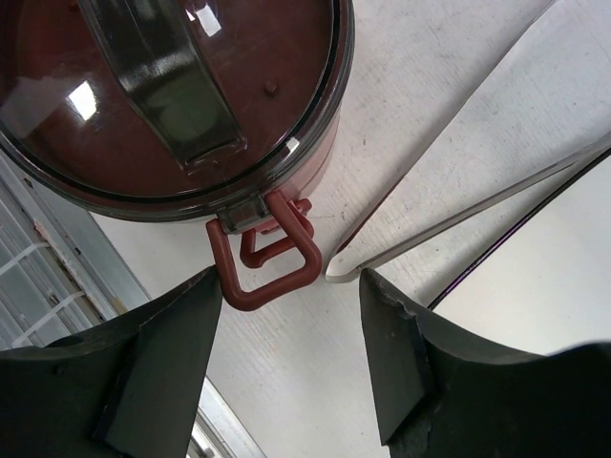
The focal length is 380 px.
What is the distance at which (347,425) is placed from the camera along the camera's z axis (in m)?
0.282

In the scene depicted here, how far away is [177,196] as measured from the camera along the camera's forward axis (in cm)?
13.0

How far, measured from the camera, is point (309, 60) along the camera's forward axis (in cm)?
13.3

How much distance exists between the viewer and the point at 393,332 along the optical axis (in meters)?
0.097

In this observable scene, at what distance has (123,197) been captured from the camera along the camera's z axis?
131mm

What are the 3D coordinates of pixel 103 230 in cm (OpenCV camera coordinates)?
(-15.7, -0.3, 28.8)

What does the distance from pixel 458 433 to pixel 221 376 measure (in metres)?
0.252

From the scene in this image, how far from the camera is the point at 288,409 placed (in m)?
0.284

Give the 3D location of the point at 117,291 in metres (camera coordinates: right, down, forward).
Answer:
(-0.149, 0.045, 0.295)

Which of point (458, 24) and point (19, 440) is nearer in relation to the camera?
point (19, 440)

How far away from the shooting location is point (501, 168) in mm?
277

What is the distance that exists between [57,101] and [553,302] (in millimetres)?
316

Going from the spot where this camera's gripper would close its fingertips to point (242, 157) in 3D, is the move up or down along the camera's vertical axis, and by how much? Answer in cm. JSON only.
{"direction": "up", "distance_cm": 4.3}

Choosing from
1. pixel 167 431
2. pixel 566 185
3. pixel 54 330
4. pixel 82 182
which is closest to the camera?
pixel 167 431

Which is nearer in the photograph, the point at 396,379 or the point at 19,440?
the point at 19,440

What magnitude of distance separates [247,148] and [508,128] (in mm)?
231

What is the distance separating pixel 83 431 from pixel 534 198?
30.3cm

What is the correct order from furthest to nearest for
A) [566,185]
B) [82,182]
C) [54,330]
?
[54,330] > [566,185] > [82,182]

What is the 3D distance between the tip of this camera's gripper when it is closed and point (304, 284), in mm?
12

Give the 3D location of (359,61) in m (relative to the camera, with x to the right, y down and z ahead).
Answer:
(0.040, -0.130, 0.280)

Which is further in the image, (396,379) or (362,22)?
(362,22)

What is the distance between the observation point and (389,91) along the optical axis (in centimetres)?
27.9

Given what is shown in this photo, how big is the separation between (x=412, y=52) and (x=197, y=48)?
223 mm

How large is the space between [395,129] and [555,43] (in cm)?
13.4

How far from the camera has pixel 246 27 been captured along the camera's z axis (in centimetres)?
13.6

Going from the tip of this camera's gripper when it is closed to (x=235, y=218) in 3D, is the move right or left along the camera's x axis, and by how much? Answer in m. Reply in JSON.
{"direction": "left", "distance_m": 0.019}

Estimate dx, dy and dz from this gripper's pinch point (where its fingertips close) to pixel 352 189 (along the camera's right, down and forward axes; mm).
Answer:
(42, -50, 132)
